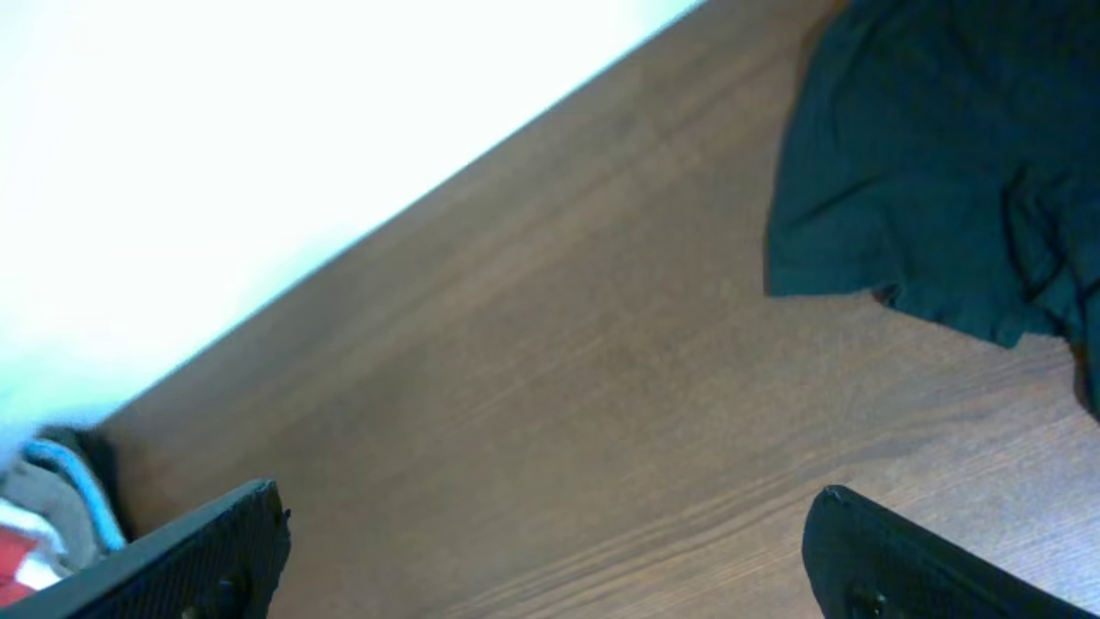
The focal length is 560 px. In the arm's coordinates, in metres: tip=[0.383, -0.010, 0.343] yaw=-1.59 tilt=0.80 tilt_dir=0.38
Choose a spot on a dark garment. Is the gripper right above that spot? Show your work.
Dark garment: at (937, 208)
Going straight down, the gripper lands at: (726, 486)
Gap right in the picture ≈ 0.163 m
Gap up in the picture ≈ 0.192 m
Picture right, in the arm's axes = (cos(yaw), sin(yaw)) = (cos(-1.59), sin(-1.59)) = (-0.019, -1.000)
Picture up, in the arm's axes = (-sin(yaw), cos(yaw)) = (1.000, -0.019)
Move = gap right · picture right + gap up · picture up = 0.163 · (-0.019, -1.000) + 0.192 · (1.000, -0.019) = (0.189, -0.167) m
New position = tip + move = (0.383, -0.010) + (0.189, -0.167) = (0.572, -0.177) m
Distance to move = √(0.189² + (-0.167)²) = 0.252 m
Lined up (within 0.02 m)? 0.252 ≥ 0.02, so no
